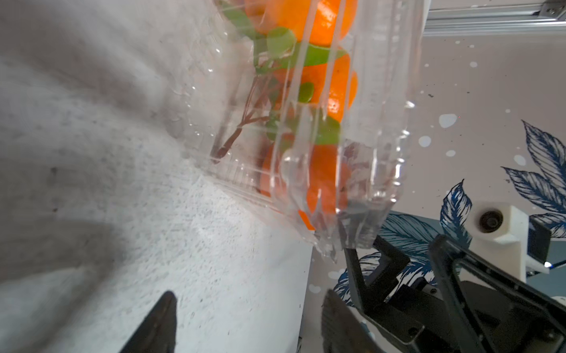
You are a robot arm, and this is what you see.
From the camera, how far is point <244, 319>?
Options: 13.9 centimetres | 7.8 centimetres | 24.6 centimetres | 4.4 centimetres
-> 24.6 centimetres
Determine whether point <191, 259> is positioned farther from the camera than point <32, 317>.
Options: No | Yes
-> Yes
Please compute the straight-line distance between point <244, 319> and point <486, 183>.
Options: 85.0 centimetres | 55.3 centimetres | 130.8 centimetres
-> 55.3 centimetres
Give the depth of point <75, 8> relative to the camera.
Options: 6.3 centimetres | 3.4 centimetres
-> 6.3 centimetres
